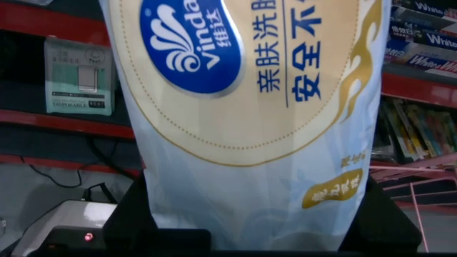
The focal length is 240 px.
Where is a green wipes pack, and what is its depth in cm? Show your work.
Pixel: (80, 65)
Edges: (46, 75), (113, 78)
Size in pixels = √((113 - 46)² + (78 - 75)²) = 67 px
Physical size ≈ 18.2 cm
Distance from the camera = focal length × physical size / size in pixels = 240 × 18.2 / 67 = 65.2 cm
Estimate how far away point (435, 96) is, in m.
0.442
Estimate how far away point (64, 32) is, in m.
0.355
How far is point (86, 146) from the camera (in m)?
1.022
